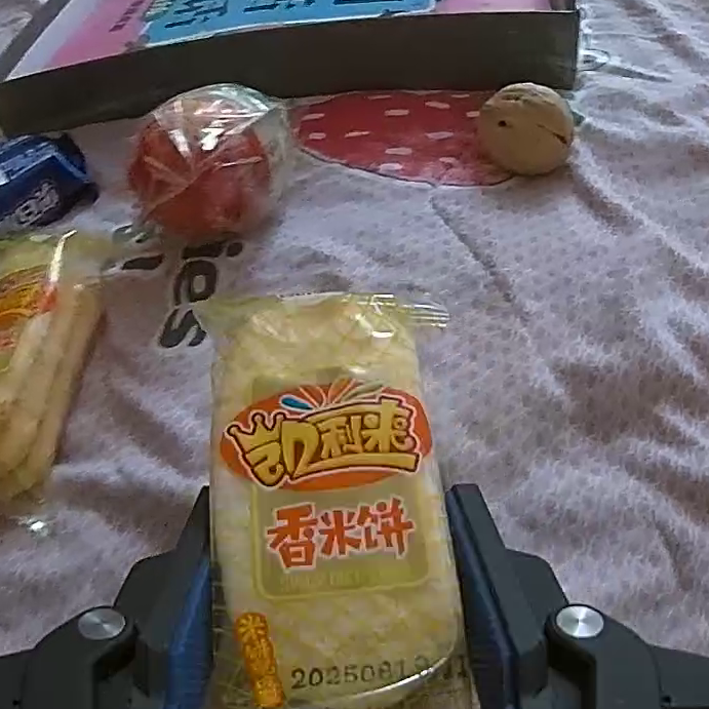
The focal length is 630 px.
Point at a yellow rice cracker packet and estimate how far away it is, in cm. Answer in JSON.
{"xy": [340, 621], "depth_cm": 8.9}
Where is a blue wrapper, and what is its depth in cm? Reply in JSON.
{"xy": [9, 186], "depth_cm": 23.6}
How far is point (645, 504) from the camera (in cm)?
13.1
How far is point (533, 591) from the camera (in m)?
0.083
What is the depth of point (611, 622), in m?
0.073
